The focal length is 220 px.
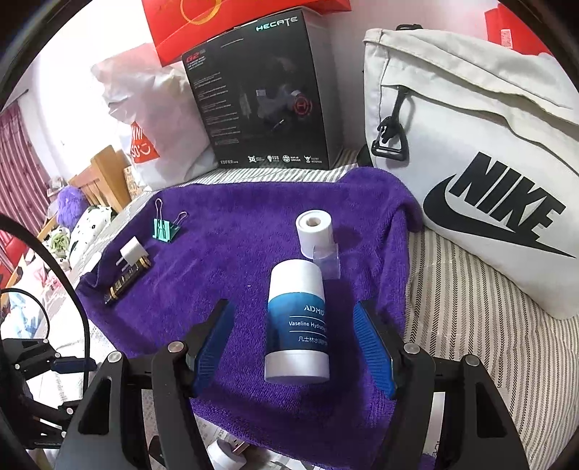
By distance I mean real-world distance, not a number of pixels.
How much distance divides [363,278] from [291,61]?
25.6 centimetres

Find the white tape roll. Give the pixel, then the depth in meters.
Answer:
(314, 231), 0.168 meters

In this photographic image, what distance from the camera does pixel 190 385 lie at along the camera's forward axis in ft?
0.191

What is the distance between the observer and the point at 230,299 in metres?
0.174

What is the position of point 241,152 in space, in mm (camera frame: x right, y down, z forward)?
(-87, -155, 338)

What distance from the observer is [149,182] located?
1.229 feet

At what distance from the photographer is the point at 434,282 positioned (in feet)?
0.500

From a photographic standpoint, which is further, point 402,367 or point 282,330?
point 282,330

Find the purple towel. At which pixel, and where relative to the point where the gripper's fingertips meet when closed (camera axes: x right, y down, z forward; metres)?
[224,253], offset (-0.071, -0.029, 0.085)

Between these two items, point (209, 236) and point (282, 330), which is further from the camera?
point (209, 236)

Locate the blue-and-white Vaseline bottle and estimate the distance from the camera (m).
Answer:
(297,325), 0.112 m

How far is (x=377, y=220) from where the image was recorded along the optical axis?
0.181 m

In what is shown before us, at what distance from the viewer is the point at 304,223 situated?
178 mm

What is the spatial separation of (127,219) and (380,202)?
44.1cm

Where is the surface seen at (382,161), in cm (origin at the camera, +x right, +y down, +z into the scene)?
(8.3, -7.9, 18.7)

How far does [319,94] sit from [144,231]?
0.972 feet

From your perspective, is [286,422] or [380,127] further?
[380,127]

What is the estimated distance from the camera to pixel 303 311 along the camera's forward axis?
118 mm

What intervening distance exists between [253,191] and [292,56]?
17.7 cm

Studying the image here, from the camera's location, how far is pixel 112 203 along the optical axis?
753 mm
